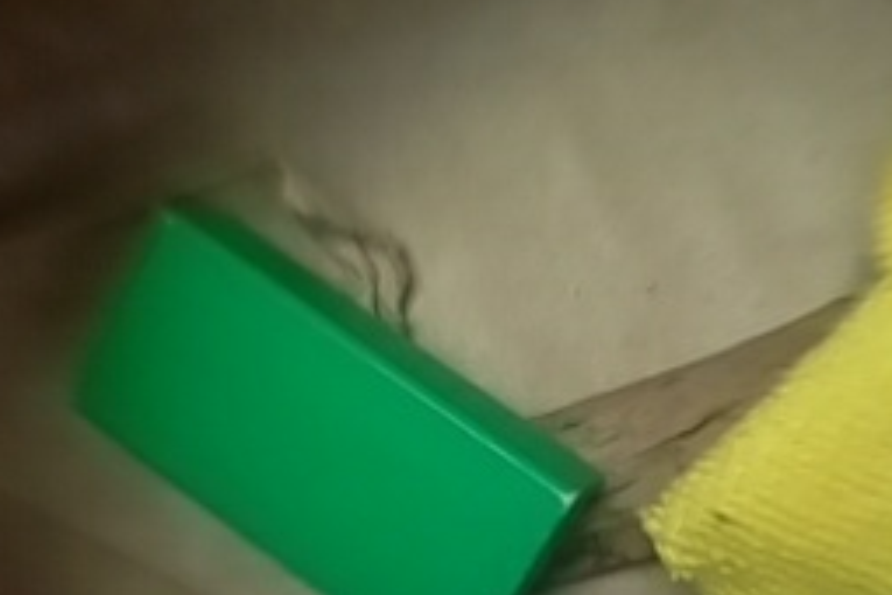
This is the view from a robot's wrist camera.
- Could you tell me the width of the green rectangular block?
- Approximately 3.1 cm.
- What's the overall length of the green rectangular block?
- Best guess, 6.2 cm.
